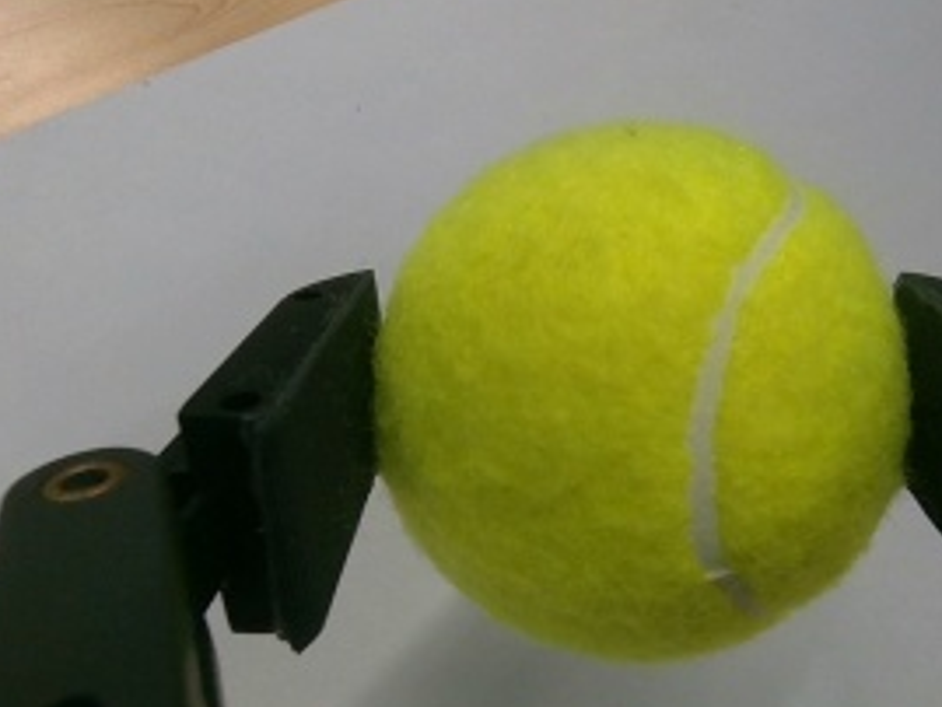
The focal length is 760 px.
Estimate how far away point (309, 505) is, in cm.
8.3
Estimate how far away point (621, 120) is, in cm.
25.6
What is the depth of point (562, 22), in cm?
28.1
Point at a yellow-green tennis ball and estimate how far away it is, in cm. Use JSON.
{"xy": [642, 383], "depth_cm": 8.1}
